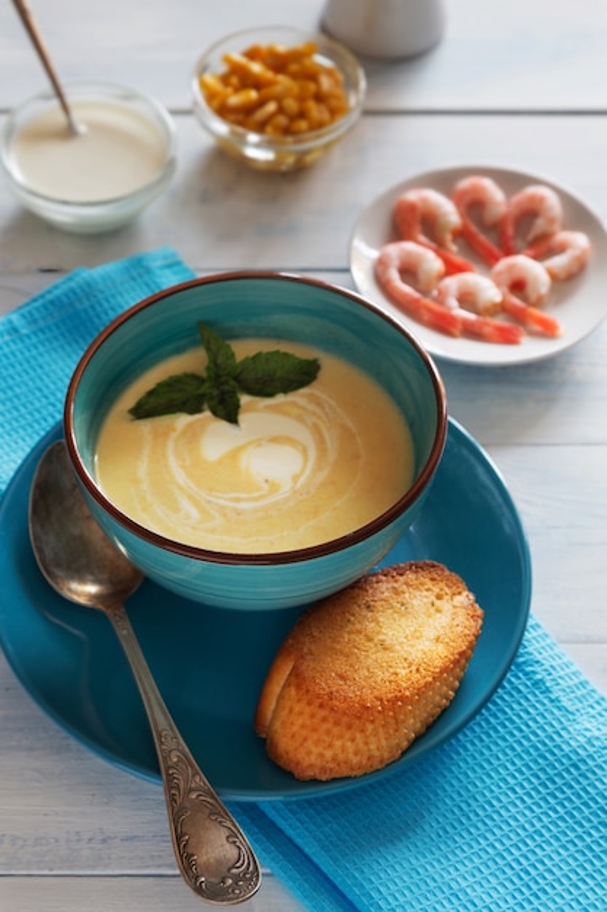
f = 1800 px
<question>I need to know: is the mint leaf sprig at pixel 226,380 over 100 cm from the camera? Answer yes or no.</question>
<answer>no</answer>
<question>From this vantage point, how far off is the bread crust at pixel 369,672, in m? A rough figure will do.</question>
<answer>0.62 m from the camera.</answer>
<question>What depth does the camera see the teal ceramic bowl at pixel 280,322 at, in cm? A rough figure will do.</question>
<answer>70 cm from the camera.</answer>
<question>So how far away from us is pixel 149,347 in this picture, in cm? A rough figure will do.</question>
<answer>69 cm, roughly.</answer>
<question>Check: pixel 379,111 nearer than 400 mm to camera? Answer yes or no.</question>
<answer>no</answer>
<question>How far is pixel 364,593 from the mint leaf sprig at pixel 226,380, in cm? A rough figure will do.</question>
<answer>Around 10 cm, point to point.</answer>
